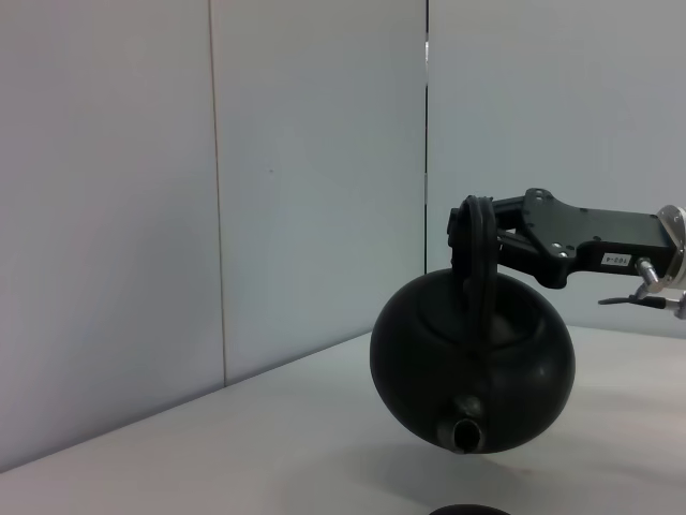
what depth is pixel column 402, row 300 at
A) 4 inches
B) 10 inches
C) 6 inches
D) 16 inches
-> D
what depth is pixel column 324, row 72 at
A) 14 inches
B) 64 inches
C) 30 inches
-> C
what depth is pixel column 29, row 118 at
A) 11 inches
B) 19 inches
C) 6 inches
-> B
